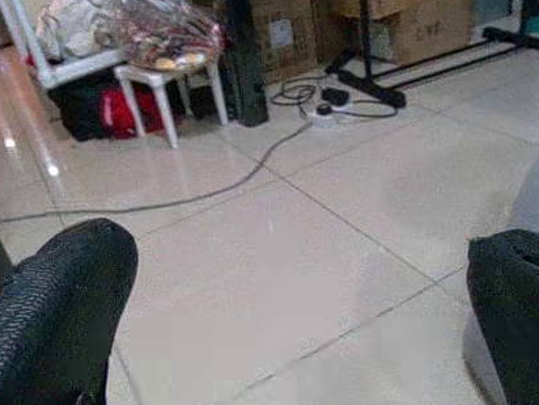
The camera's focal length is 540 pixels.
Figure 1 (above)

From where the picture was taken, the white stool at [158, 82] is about 1563 millimetres away.
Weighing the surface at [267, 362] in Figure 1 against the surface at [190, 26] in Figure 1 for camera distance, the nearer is the surface at [267, 362] in Figure 1.
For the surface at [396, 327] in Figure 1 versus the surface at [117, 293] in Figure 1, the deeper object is the surface at [396, 327] in Figure 1.
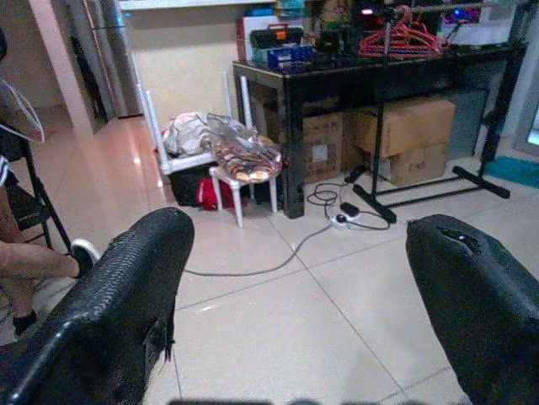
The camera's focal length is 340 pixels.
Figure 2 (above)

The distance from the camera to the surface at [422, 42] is 1372 millimetres.
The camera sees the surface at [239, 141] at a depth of 1458 millimetres.
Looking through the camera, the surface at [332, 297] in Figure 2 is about 1231 millimetres away.
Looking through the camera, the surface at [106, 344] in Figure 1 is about 83 millimetres away.
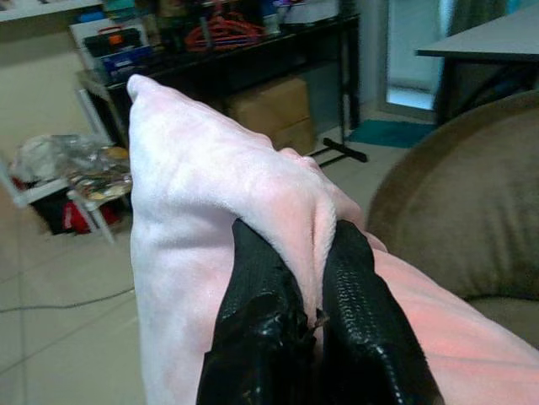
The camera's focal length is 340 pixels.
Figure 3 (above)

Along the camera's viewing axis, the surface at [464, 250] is 587 millimetres out.
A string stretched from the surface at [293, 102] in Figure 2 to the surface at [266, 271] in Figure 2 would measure 704 millimetres.
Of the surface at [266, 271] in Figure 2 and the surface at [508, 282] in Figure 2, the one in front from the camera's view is the surface at [508, 282] in Figure 2.
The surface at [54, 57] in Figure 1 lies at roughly 1795 millimetres from the camera.
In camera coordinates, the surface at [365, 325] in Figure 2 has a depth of 1119 millimetres.
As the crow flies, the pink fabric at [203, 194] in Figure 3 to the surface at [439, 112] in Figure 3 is 1007 millimetres.
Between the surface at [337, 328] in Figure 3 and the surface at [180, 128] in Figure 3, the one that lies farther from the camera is the surface at [180, 128] in Figure 3.
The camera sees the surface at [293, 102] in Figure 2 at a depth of 1439 millimetres.
